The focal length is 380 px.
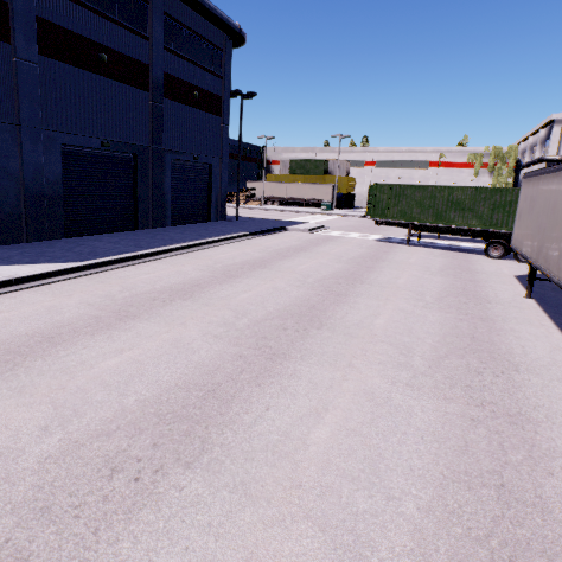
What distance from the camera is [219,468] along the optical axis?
14.2 ft

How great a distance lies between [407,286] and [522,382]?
6552mm

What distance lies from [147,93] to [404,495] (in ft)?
74.7

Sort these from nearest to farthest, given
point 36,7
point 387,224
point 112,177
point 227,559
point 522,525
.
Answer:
point 227,559 < point 522,525 < point 36,7 < point 112,177 < point 387,224

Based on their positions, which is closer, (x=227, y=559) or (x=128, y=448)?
(x=227, y=559)

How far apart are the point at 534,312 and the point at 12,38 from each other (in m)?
20.5

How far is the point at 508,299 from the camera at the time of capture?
12.7 metres

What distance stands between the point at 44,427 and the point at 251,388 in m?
2.89

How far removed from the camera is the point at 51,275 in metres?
11.1

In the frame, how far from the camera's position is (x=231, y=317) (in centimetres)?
914

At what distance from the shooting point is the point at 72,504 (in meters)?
3.66

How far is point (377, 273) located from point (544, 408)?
9228 millimetres

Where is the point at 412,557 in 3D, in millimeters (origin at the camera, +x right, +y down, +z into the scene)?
(1115, 2395, 3590)

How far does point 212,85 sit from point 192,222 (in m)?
9.98

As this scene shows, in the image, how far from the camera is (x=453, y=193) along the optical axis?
70.3 feet

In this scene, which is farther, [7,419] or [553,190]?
[553,190]

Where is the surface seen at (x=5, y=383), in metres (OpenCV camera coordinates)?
(-4.21, 1.55, 5.51)

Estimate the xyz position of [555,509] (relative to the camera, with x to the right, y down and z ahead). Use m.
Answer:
(2.78, 2.32, 4.34)

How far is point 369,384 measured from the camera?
652 cm

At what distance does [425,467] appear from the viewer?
473 centimetres

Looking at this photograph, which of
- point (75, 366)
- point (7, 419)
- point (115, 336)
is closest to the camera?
point (7, 419)

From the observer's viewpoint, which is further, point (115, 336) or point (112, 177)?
point (112, 177)

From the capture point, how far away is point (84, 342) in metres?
7.13
